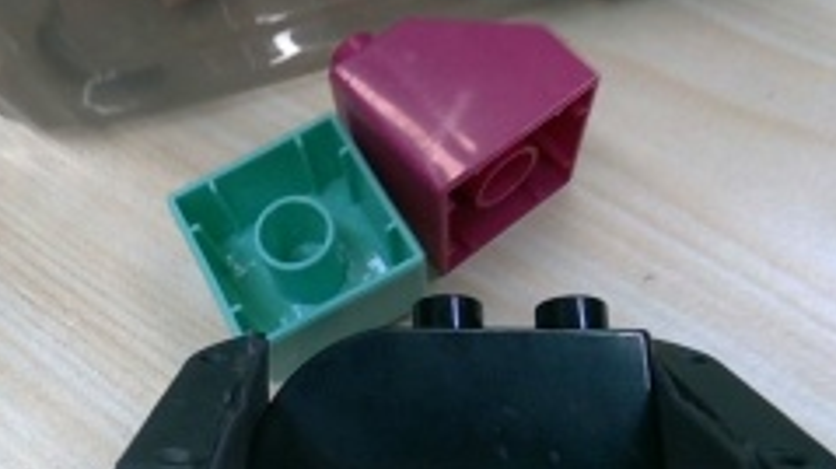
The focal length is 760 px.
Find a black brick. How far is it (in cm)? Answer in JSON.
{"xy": [452, 407], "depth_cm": 8.0}
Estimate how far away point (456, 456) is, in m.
0.078
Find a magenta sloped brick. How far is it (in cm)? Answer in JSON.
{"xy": [477, 124], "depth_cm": 11.5}
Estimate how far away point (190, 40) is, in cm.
13.6
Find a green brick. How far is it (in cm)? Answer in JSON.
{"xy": [295, 246], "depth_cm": 13.0}
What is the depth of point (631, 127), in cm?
14.8
